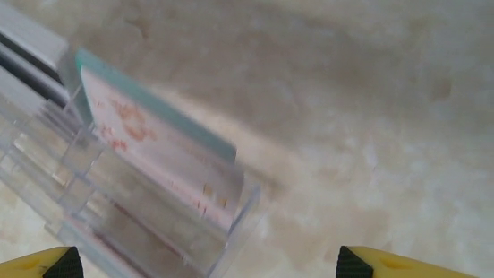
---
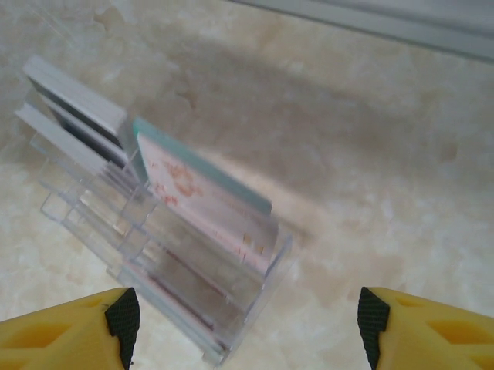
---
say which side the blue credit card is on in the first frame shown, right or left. left
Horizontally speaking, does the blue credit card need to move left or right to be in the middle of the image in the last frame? right
